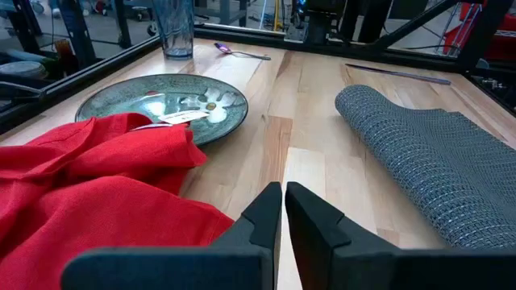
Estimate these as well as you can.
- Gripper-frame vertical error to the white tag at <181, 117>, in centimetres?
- 2.1 centimetres down
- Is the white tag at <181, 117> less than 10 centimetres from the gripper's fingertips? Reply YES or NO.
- NO
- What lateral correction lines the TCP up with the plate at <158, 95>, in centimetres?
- 15.5 centimetres to the left
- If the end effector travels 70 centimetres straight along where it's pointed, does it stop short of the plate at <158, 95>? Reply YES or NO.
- NO
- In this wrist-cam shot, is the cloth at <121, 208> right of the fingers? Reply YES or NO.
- NO
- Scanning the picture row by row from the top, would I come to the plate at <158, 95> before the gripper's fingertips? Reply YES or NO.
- YES
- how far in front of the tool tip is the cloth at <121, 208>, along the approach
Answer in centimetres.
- Roughly 6.2 centimetres
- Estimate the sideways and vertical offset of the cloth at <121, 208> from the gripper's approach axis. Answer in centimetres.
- 11.0 centimetres to the left, 4.8 centimetres down
